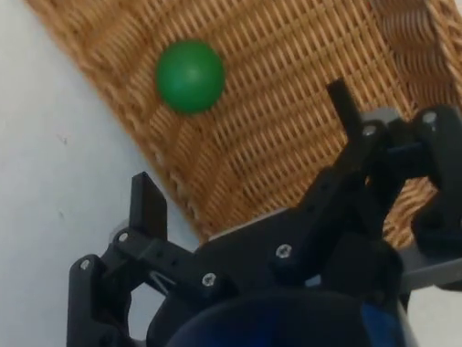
Input: how wide the green ball seen at (191, 69) is (centimetres)?
Output: ~4.1 centimeters
Input: Which sits in front relative to the camera, the brown wicker basket seen at (234, 162) or the green ball seen at (191, 69)?
Output: the green ball
